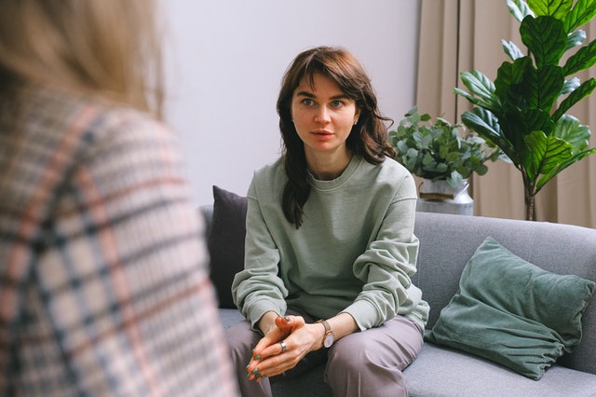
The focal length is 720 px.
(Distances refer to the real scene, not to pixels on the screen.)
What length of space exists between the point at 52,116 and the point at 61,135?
0.7 inches

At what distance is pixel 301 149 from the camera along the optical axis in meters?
2.13

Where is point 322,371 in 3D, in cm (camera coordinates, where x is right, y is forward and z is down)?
(7, 193, 46)

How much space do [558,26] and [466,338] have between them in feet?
3.64

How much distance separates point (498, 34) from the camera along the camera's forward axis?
3.72 m

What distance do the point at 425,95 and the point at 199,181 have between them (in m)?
1.61

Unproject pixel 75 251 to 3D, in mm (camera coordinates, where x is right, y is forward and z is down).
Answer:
(-121, 393, 29)

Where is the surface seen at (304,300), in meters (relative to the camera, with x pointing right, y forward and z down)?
(0.02, 2.02, 0.29)

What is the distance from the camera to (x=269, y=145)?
350 centimetres

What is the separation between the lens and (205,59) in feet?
10.3

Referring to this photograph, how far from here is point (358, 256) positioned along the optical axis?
79.3 inches

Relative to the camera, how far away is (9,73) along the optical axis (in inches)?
16.8

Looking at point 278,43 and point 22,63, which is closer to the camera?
point 22,63

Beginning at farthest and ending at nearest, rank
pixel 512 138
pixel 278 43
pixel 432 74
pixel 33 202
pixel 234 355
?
1. pixel 432 74
2. pixel 278 43
3. pixel 512 138
4. pixel 234 355
5. pixel 33 202

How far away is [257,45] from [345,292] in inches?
68.6

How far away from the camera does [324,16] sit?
147 inches

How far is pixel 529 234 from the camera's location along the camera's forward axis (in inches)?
84.0

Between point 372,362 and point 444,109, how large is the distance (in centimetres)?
252

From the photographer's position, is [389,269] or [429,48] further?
[429,48]

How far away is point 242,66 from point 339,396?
1.95m

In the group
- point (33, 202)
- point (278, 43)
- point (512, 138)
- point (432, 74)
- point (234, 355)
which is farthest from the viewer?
point (432, 74)

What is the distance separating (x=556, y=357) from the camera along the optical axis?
1.89 m

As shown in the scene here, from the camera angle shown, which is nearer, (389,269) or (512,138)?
(389,269)
